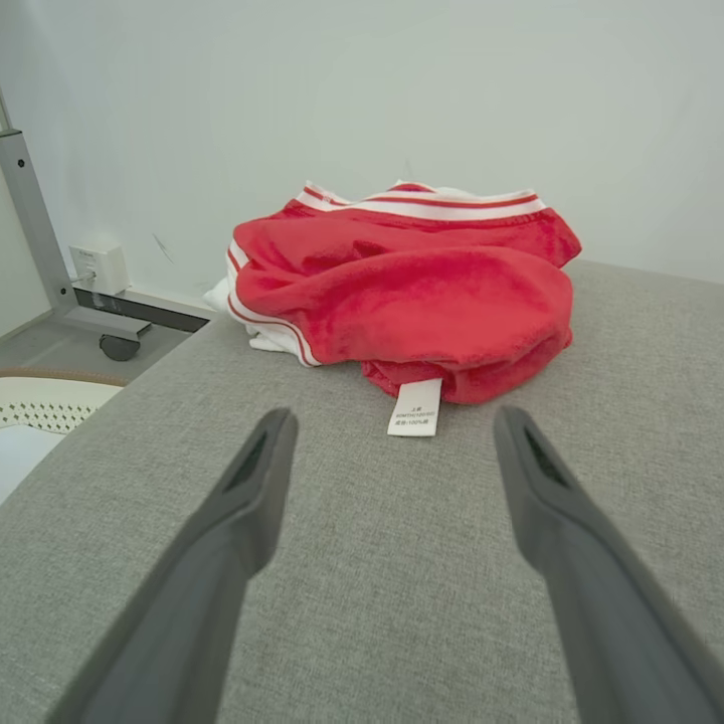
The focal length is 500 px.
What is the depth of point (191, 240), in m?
0.881
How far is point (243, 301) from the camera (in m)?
0.279
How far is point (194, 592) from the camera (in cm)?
6.5
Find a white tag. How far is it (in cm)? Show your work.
Location: (415, 406)
Endpoints: (412, 437), (416, 383)
Span in pixels = √((416 − 412)² + (437 − 383)²) = 54 px
Physical span ≈ 2.8 cm
Distance from the camera = focal length × physical span ÷ span in pixels = 500 × 2.8 ÷ 54 = 25.9 cm
